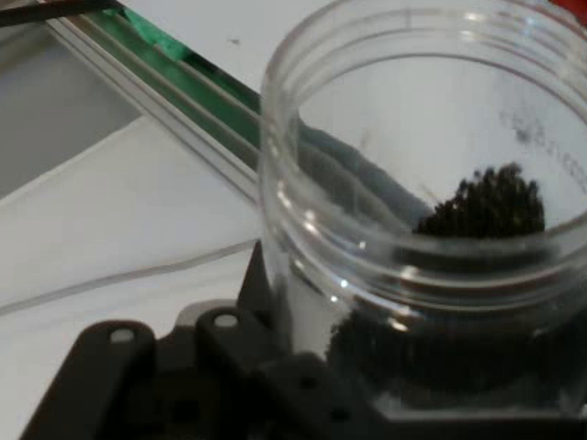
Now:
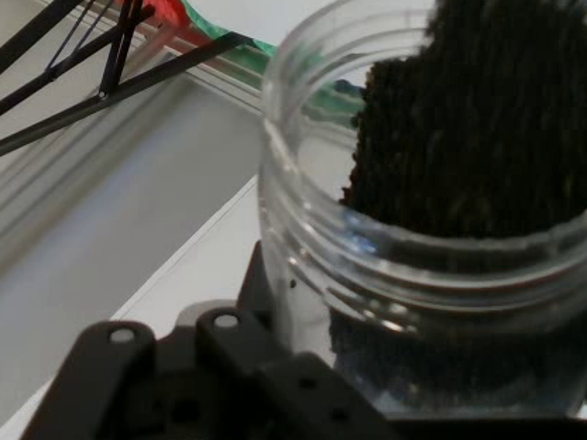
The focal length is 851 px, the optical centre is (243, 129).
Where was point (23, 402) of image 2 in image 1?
out of view
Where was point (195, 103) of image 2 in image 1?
[50, 57]
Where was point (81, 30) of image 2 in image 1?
out of view
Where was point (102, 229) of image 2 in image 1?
out of view
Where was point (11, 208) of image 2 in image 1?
out of view
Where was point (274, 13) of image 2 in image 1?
out of view
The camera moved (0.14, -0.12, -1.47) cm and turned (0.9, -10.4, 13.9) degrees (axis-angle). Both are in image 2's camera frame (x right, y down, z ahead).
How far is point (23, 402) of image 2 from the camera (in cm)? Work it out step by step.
Same point in image 1: out of view, so can't triangulate
Depth by eye ≈ 87.8 cm
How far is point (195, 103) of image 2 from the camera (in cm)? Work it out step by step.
Same point in image 1: (50, 57)
Lens distortion: small
With the camera's turn undone = (50, 57) rotated by (-0.9, 10.4, -13.9) degrees = (197, 101)
Parallax in x = 197 − 195 = 2 px, too small to triangulate
Depth by eye ≈ 112.1 cm
